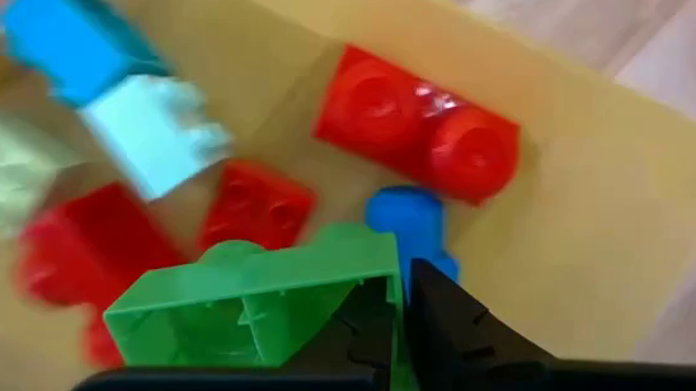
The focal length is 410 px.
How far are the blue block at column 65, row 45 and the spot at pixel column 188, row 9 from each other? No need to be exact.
Roughly 4 centimetres.
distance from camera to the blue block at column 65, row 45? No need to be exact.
Around 12 centimetres.
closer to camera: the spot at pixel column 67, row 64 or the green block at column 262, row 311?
The green block at column 262, row 311.
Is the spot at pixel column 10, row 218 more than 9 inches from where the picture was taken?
no
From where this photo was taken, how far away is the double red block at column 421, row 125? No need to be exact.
Depth: 12 centimetres.
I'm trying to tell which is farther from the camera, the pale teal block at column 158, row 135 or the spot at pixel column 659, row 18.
The spot at pixel column 659, row 18 is more distant.
